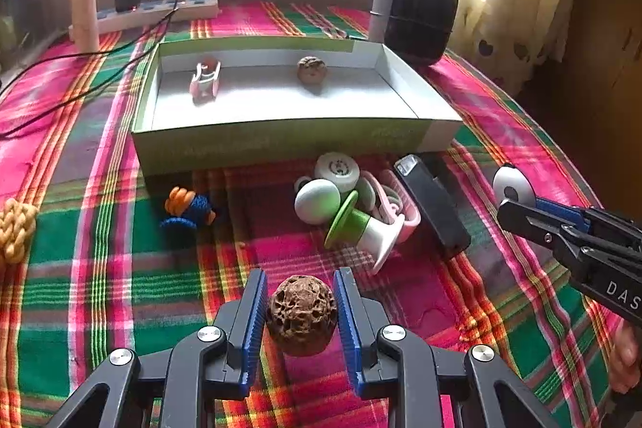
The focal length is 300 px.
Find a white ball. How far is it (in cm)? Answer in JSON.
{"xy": [317, 202], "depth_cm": 15.6}
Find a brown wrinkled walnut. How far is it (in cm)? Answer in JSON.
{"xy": [300, 320], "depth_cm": 9.6}
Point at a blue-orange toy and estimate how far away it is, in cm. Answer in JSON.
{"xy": [188, 209], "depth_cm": 14.3}
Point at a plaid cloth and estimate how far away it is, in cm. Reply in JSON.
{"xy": [108, 285], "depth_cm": 12.5}
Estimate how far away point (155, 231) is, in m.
0.150
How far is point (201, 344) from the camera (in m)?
0.072
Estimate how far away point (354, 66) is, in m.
0.309
